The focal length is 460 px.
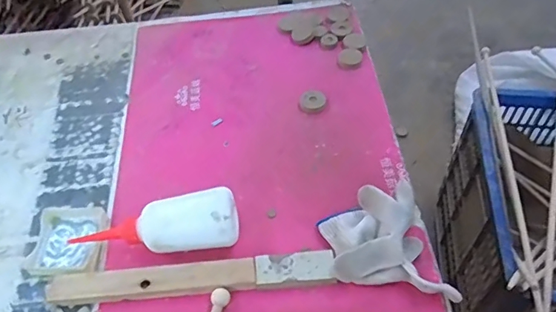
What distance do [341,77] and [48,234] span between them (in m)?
0.422

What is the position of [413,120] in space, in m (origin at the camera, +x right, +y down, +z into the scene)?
(0.412, -0.108, 1.411)

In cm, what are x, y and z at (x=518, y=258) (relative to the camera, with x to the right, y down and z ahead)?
(38.3, 16.3, 73.7)

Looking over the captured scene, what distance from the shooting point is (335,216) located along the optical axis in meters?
0.505

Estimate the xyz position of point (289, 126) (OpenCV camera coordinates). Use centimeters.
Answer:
(1.5, -4.0, 61.3)

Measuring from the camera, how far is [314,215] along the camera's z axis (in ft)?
1.727

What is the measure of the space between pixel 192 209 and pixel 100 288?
12.3 cm

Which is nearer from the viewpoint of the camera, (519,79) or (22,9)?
(22,9)

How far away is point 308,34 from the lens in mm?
701

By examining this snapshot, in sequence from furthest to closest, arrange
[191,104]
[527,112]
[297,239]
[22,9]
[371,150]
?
[22,9] → [527,112] → [191,104] → [371,150] → [297,239]

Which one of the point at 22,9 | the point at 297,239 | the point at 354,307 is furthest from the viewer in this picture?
the point at 22,9

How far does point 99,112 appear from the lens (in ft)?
2.109

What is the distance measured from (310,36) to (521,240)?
471mm

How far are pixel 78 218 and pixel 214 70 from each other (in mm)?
277

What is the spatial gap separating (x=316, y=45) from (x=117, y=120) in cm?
30.6

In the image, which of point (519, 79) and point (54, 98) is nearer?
point (54, 98)

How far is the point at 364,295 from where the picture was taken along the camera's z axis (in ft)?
1.516

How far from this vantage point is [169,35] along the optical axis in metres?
0.725

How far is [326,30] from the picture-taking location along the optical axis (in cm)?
70.3

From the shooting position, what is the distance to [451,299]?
17.44 inches

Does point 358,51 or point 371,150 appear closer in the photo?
point 371,150

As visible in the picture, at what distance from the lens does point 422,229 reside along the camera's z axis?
50.4 centimetres

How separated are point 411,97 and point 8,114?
3.695 ft
